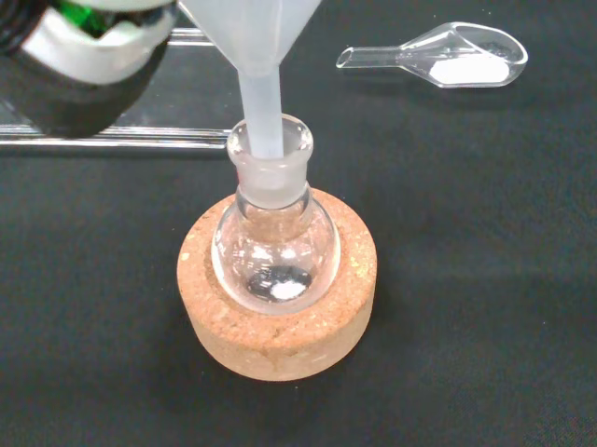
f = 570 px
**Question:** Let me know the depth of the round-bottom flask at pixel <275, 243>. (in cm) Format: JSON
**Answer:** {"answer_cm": 20.0}

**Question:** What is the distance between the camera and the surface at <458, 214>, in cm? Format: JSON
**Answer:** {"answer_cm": 27.1}

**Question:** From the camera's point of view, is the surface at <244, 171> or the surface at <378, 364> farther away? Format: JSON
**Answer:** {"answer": "surface at <378, 364>"}

